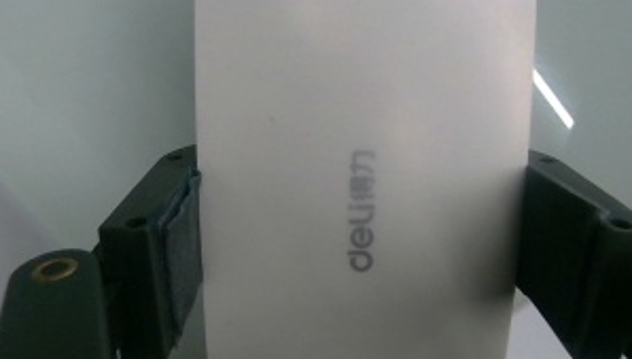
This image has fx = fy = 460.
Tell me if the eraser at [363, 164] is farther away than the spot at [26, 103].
No.
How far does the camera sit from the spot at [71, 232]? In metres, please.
0.133 m.
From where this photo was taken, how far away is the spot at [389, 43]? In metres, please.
0.083 m.
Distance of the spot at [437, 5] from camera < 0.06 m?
No.
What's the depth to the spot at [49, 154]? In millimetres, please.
131 mm.
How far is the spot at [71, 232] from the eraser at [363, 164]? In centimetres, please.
9.4 cm.
